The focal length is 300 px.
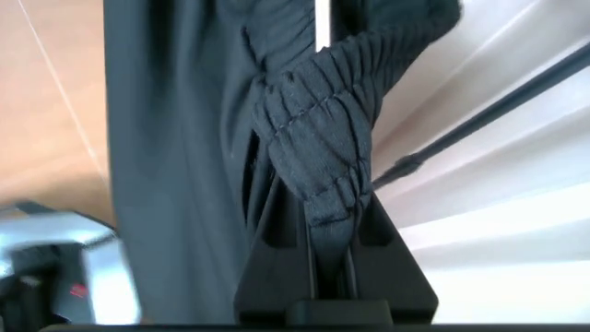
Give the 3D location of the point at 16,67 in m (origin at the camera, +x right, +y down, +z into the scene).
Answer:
(-1.108, -0.389, 1.177)

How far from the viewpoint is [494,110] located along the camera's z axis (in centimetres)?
38.2

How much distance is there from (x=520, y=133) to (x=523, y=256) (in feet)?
1.02

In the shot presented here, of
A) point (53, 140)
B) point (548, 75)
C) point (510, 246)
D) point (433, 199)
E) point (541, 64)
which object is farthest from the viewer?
point (53, 140)

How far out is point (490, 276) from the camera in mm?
820

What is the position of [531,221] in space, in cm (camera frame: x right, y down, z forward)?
(54.4, 12.9, 67.6)

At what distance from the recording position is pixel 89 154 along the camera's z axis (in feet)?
3.76

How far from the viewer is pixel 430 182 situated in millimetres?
907

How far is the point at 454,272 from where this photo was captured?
36.63 inches

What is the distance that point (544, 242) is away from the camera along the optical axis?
26.12 inches

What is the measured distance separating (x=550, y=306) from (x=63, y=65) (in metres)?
1.84

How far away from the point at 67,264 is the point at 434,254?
1099mm

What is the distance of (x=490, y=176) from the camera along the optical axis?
727mm

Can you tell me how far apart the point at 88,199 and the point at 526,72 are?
1.34 m

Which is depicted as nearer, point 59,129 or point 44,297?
point 44,297

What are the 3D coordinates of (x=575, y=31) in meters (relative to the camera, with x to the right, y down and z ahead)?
(0.463, -0.219, 0.487)

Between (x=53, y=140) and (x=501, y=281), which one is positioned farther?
(x=53, y=140)

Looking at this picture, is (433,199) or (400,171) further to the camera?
(433,199)

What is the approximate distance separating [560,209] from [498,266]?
249 millimetres

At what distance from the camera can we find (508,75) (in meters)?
0.60

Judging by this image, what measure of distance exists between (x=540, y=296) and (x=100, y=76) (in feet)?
5.58

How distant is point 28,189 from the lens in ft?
3.38

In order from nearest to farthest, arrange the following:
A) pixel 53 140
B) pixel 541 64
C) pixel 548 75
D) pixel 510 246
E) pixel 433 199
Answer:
pixel 548 75 → pixel 541 64 → pixel 510 246 → pixel 433 199 → pixel 53 140
